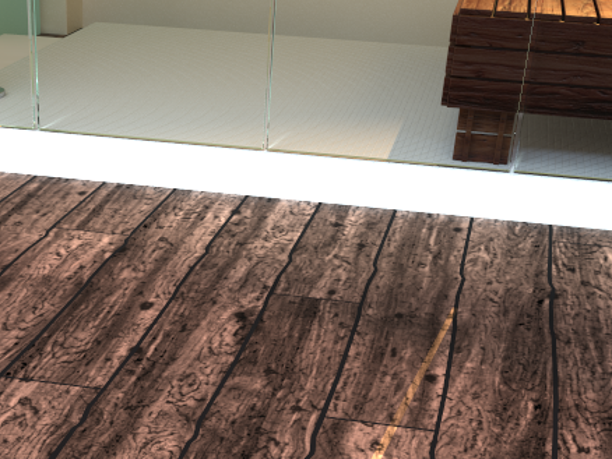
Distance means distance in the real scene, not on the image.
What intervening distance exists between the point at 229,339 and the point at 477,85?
3.91 feet

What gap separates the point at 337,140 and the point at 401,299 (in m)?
0.78

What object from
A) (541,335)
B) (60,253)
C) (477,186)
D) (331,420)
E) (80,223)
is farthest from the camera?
(477,186)

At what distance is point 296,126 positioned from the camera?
354cm

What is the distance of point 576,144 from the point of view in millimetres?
3438

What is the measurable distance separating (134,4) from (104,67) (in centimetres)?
20

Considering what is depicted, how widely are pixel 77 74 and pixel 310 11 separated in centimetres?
70

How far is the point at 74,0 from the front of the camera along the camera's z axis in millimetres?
3521

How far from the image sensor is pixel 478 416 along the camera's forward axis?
233 centimetres

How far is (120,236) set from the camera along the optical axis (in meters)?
3.20

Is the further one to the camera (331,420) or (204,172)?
(204,172)

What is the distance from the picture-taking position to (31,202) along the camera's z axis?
3.43 meters

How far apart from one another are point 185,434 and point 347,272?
3.09 feet

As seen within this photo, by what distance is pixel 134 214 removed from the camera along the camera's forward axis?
11.1ft

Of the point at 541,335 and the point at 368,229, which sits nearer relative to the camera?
the point at 541,335

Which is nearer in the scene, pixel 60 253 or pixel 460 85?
pixel 60 253

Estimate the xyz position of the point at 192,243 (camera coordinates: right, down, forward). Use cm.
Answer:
(-29, 4, 318)

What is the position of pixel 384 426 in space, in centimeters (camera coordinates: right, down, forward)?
(15, 36, 227)

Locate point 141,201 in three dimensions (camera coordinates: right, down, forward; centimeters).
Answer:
(-46, -8, 350)

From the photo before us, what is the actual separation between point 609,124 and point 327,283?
3.15ft

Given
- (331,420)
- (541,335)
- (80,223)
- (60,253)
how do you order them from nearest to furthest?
1. (331,420)
2. (541,335)
3. (60,253)
4. (80,223)

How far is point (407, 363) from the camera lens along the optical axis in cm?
255

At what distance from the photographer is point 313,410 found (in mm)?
2313
